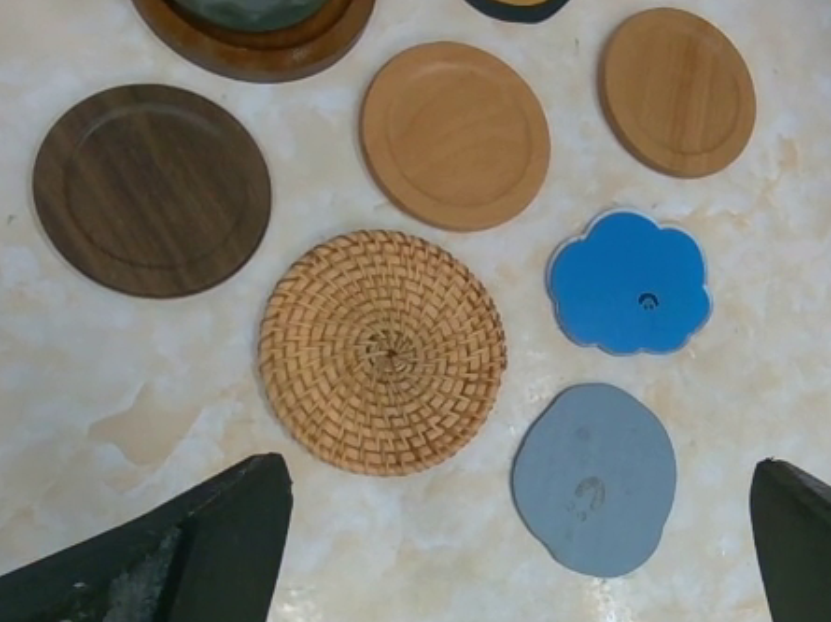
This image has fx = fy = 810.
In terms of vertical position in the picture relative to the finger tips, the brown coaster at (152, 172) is further up.
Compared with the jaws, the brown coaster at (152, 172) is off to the left.
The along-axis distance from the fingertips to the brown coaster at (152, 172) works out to 194 mm.
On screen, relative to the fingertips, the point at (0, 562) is lower.
